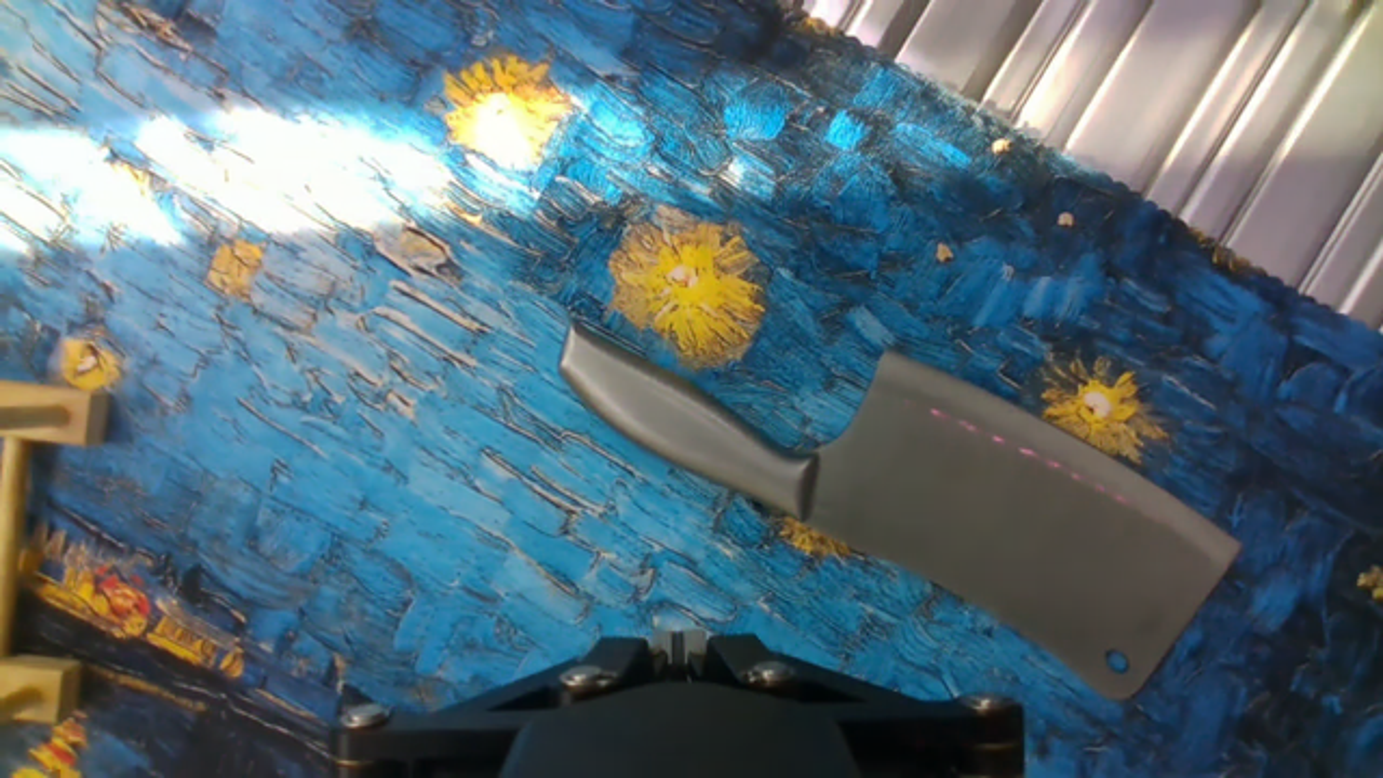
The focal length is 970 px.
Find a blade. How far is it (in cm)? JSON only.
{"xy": [967, 493], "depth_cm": 40.7}
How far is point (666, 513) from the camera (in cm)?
40.9
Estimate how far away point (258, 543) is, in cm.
40.3
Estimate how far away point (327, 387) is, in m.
0.403
